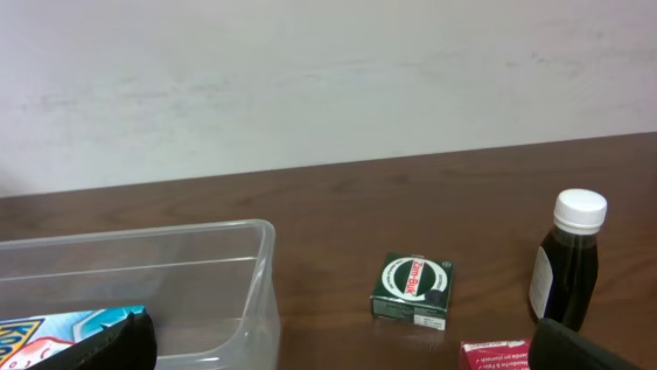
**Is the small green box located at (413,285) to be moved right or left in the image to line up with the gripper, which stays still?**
left

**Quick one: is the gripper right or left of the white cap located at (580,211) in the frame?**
left

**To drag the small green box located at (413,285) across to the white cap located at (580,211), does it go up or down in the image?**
up

